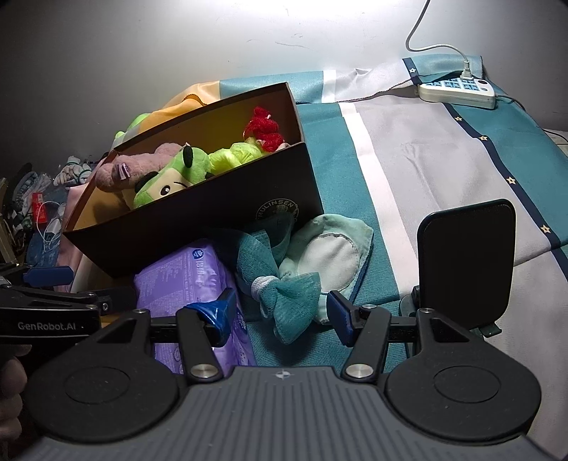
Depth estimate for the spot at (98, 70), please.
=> 50.4cm
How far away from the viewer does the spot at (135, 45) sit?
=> 47.0cm
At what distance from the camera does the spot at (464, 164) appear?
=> 29.5cm
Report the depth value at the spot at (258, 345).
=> 22.5cm
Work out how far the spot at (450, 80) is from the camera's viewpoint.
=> 40.6cm
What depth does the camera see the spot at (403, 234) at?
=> 26.1cm
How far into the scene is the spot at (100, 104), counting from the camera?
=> 58.7cm
